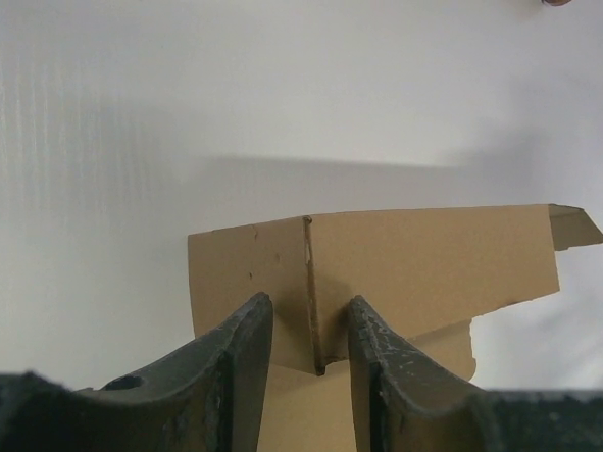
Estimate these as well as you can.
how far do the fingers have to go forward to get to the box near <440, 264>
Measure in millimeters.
24 millimeters.
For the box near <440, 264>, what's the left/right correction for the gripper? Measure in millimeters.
51 millimeters right, more or less.
